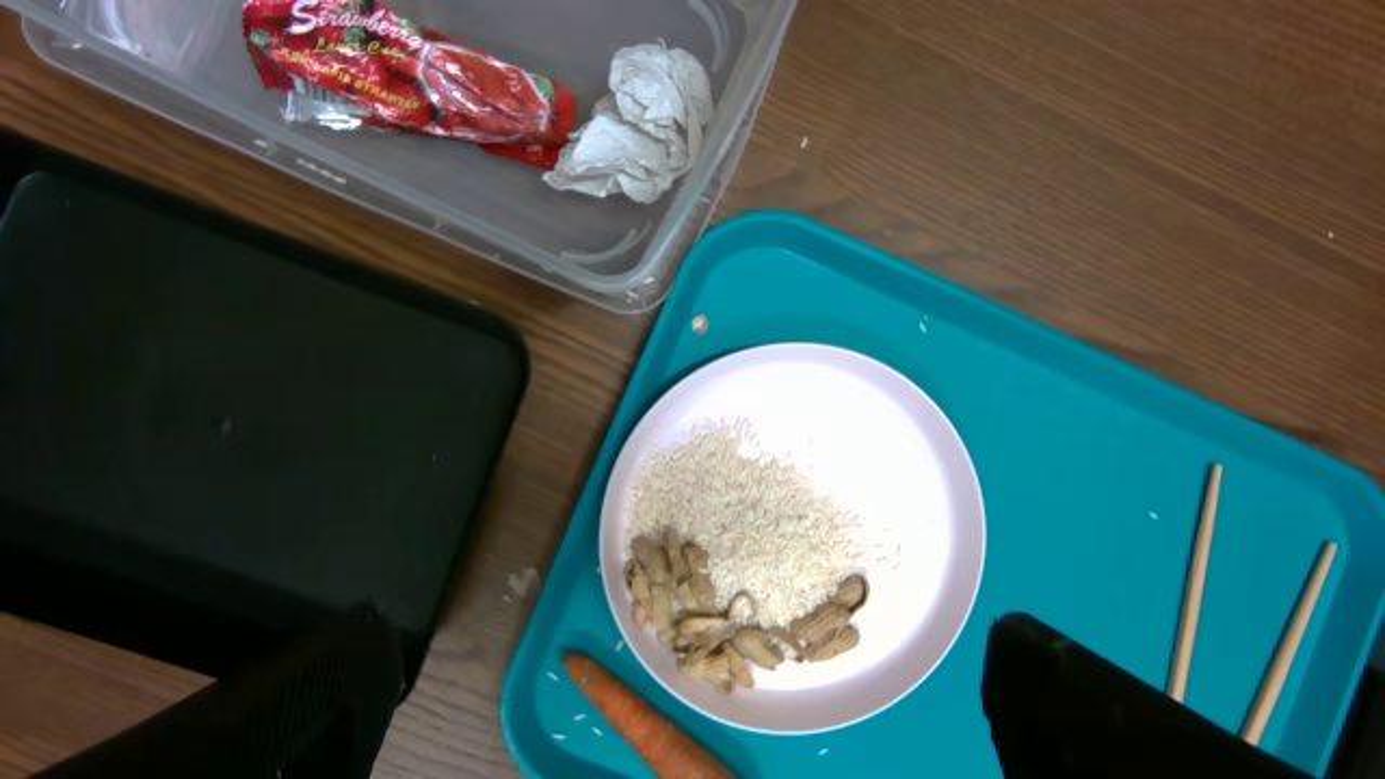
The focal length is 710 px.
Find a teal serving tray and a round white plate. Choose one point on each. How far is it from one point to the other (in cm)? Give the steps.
Teal serving tray: pixel (1093, 442), depth ≈ 36.8 cm
Round white plate: pixel (834, 412), depth ≈ 35.0 cm
Offset in the image plane ≈ 14.2 cm
Depth offset = 36.8 − 35.0 = 1.8 cm
Total distance = √(offset in the image plane² + depth offset²) = √(14.2² + 1.8²) = 14.3 cm
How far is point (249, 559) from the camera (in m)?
0.329
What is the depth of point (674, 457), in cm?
34.1
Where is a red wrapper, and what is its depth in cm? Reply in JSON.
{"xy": [362, 65], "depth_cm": 30.3}
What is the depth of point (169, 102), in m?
0.326
